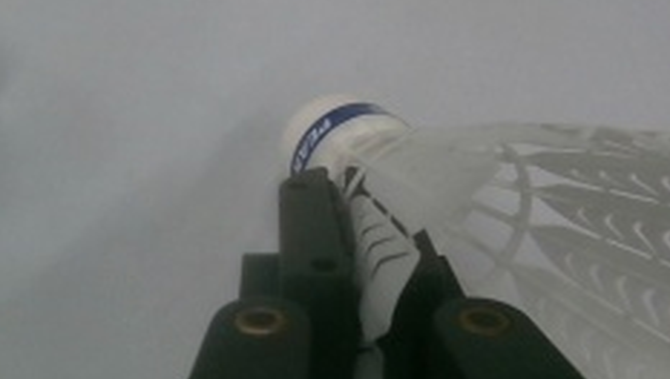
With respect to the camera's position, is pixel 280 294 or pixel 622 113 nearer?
pixel 280 294

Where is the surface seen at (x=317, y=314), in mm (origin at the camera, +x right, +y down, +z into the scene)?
(-2, 16, 79)

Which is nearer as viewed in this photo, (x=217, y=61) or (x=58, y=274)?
(x=58, y=274)

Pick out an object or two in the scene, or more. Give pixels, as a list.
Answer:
- shuttlecock (470, 208)

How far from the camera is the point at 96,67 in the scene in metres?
0.143

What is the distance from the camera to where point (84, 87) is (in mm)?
140

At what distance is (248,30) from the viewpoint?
159mm

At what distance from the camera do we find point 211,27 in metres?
0.156

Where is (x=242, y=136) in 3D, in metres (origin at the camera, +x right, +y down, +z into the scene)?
(-0.022, -0.012, 0.145)

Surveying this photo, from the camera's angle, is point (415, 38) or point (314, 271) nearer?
point (314, 271)

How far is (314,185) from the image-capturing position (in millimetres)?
104

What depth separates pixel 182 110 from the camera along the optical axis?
0.144m

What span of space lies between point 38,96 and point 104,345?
59 mm

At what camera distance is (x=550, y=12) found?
7.43 inches

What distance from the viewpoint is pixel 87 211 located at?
0.128 metres

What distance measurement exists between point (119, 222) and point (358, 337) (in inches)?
2.71

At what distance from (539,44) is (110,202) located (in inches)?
4.94

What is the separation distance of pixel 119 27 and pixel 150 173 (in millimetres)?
41
